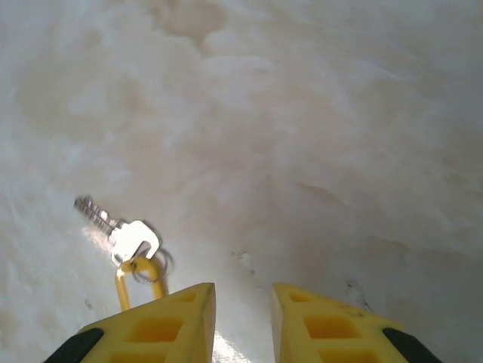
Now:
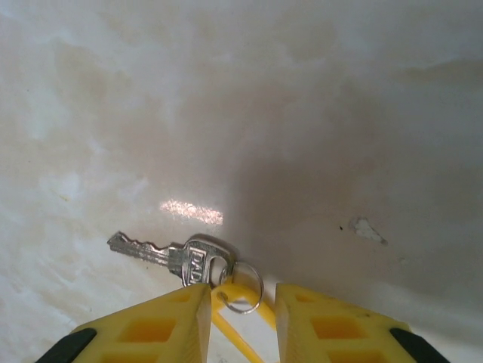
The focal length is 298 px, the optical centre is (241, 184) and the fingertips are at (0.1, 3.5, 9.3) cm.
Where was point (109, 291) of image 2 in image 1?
[49, 237]
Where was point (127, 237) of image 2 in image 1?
[93, 201]
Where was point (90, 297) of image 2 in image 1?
[27, 234]
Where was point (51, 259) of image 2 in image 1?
[18, 194]
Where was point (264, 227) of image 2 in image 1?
[188, 232]
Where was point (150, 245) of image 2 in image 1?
[106, 213]
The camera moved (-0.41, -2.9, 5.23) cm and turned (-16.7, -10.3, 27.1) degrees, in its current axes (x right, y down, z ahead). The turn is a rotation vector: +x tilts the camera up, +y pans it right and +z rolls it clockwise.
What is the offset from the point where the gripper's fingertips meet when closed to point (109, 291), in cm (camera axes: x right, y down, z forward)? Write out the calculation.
Match in image 1: (49, 237)
Lens distortion: small
Corrected for the turn = (49, 237) rotated by (16.7, 10.3, -27.1) degrees = (142, 212)
Parallax in y = 212 - 291 = -79 px
Pixels from centre = 212 - 184 = 28 px
Depth = (focal length · move down - pixels from centre · move ahead) / parallax = (298 · (-2.9) - 28 · 5.23) / (-79) = (-864.2 - 146.44) / (-79) = -1010.64 / (-79) = 12.8 cm
Right of the camera = (x - centre x) · depth / focal length = (109 - 241) · 12.8 / 298 = -5.7 cm
Down from the camera = (y - centre y) · depth / focal length = (291 - 184) · 12.8 / 298 = 4.6 cm
Offset = (right, down, depth) - fingertips = (-5.7, 4.6, 12.8) - (0.1, 3.5, 9.3) = (-5.8, 1.1, 3.5) cm
Between the fingers? no
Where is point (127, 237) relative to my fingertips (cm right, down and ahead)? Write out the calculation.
Match in image 1: (93, 201)
Lens distortion: small
Corrected for the turn = (93, 201) rotated by (16.7, 10.3, -27.1) degrees = (156, 168)
Parallax in y = 168 - 237 = -69 px
Pixels from centre = 168 - 184 = -16 px
Depth = (focal length · move down - pixels from centre · move ahead) / parallax = (298 · (-2.9) - (-16) · 5.23) / (-69) = (-864.2 - (-83.68)) / (-69) = -780.52 / (-69) = 11.3 cm
Right of the camera = (x - centre x) · depth / focal length = (127 - 241) · 11.3 / 298 = -4.3 cm
Down from the camera = (y - centre y) · depth / focal length = (237 - 184) · 11.3 / 298 = 2.0 cm
Offset = (right, down, depth) - fingertips = (-4.3, 2.0, 11.3) - (0.1, 3.5, 9.3) = (-4.4, -1.5, 2.0) cm
Between the fingers? no
